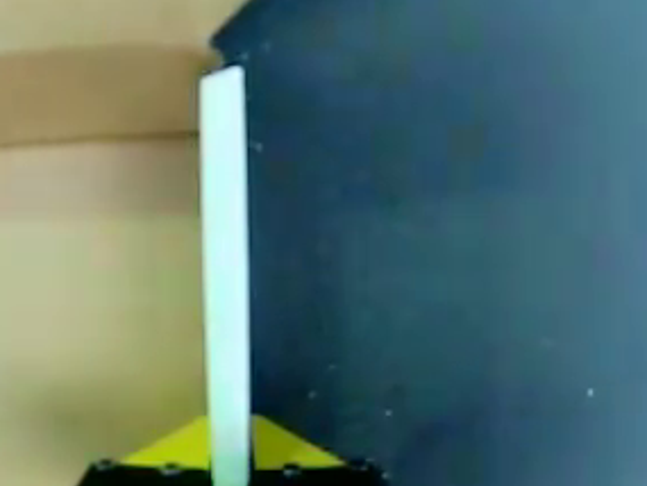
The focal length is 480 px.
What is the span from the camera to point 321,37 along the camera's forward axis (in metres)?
0.105

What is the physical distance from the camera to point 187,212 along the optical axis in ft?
0.323

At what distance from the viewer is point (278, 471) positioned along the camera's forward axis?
0.239 feet

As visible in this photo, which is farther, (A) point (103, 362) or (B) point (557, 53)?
(B) point (557, 53)

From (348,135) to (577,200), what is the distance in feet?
0.231

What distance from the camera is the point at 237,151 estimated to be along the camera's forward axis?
6.6 centimetres

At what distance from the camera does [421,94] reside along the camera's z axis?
111 millimetres

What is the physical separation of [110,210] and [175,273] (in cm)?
2.0

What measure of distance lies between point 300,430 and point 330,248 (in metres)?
0.043

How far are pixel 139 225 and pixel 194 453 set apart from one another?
0.049 meters

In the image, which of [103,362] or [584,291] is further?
[584,291]

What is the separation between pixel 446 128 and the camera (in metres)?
0.113

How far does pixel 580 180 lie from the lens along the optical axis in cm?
12.2

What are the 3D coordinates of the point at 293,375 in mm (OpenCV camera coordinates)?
(-6, 30, 106)

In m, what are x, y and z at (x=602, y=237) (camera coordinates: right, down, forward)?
(0.085, -0.001, 0.125)

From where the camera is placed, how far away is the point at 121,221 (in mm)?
95

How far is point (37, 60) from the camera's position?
94 millimetres

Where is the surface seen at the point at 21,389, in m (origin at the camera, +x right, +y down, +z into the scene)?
(-0.069, 0.036, 0.092)

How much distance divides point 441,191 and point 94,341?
0.288 feet

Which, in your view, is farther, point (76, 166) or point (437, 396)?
point (437, 396)

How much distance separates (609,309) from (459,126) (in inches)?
2.93
